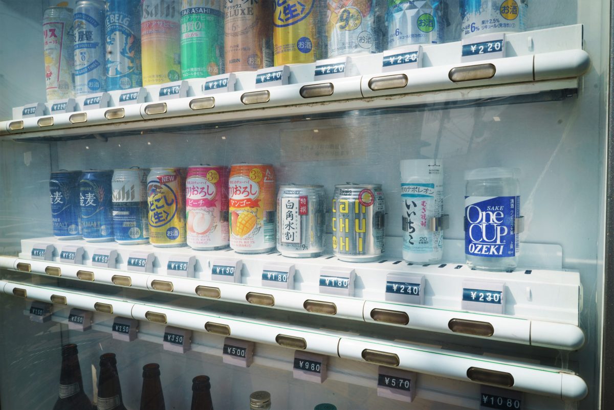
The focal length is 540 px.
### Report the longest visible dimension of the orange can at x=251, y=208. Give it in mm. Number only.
122

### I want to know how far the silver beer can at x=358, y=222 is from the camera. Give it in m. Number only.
0.67

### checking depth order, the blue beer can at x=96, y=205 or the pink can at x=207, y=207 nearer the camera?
pink can

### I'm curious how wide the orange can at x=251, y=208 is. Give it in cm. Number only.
6

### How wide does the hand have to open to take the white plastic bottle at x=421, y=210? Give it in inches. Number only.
2

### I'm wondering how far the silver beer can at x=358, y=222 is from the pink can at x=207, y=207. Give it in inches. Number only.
9

